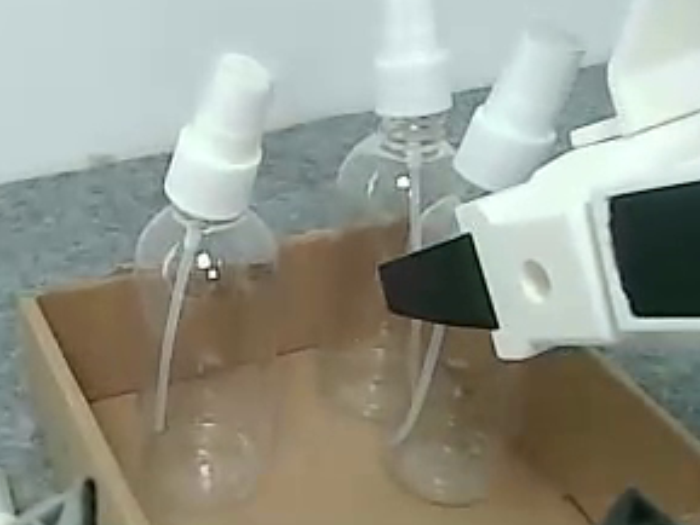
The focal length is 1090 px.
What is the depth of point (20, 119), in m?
0.598
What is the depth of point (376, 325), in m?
0.422
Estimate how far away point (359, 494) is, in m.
0.413
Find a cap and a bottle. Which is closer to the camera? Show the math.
Cap: pixel (415, 64), depth ~ 38.0 cm
Bottle: pixel (204, 252), depth ~ 34.1 cm
Comparison: 34.1 < 38.0
Closer: bottle
